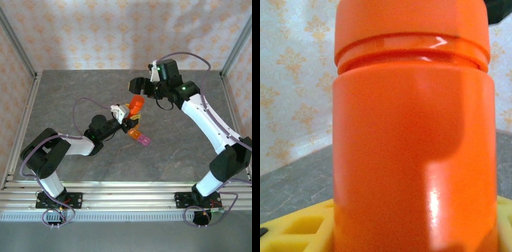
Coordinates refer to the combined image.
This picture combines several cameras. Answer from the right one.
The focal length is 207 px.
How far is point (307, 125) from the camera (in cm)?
50.1
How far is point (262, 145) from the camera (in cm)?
43.4
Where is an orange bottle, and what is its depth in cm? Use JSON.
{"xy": [413, 158], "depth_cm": 4.9}
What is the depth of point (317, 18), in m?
0.464
